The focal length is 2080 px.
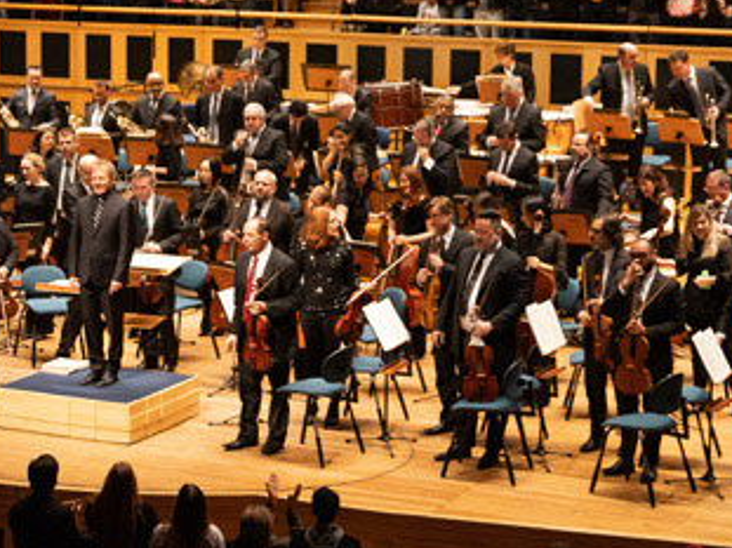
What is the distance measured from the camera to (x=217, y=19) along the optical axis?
76.9ft

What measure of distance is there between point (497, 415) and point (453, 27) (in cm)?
946

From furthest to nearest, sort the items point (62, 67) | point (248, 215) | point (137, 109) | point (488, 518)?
1. point (62, 67)
2. point (137, 109)
3. point (248, 215)
4. point (488, 518)

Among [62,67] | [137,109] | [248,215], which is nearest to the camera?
[248,215]

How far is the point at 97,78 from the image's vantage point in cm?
2405

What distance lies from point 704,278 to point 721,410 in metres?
1.51

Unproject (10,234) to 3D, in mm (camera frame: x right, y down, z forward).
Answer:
(-2667, -296, 15481)

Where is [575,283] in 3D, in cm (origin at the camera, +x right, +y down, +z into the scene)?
(153, 7, 1547)

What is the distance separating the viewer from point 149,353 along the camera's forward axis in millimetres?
15961

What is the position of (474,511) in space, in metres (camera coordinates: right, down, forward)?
(0.65, 1.43, 12.72)

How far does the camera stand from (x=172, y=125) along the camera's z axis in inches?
738

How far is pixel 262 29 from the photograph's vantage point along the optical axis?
68.8 feet

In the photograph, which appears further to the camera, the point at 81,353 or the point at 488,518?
the point at 81,353

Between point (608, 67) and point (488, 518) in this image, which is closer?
point (488, 518)

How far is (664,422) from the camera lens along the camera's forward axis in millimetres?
12930

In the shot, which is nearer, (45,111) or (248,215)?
(248,215)

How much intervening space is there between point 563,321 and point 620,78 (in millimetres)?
5047

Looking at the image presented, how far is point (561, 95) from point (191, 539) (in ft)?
41.8

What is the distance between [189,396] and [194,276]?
1.27 m

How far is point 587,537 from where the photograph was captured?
11907 mm

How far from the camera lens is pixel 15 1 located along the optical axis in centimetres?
2481

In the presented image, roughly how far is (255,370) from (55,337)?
12.6 feet

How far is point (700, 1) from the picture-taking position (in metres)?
21.2
